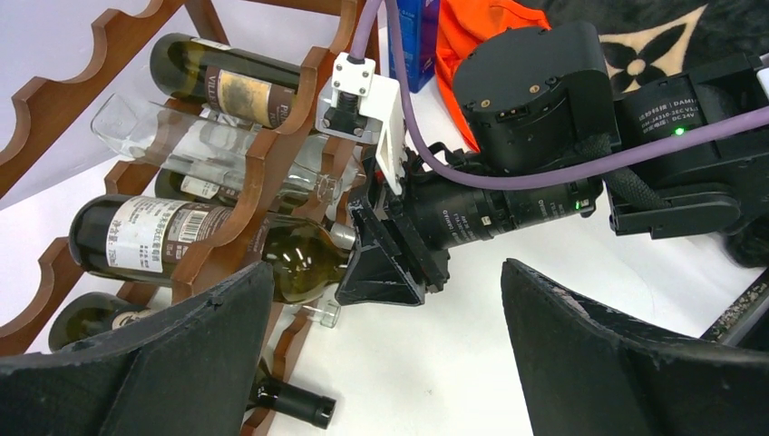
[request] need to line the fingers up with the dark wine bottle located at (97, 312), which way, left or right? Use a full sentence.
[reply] With the gripper as reference, the dark wine bottle located at (97, 312) sits to the left.
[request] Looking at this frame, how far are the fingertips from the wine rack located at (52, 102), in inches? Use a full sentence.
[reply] The gap from the gripper tips to the wine rack located at (52, 102) is around 13.3 in.
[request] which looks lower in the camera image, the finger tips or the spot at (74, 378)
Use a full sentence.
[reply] In the camera image, the spot at (74, 378) appears lower than the finger tips.
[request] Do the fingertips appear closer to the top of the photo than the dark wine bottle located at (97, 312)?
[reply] Yes.
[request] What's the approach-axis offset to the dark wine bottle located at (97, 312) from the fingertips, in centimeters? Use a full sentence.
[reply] The along-axis distance from the fingertips to the dark wine bottle located at (97, 312) works out to 9.9 cm.
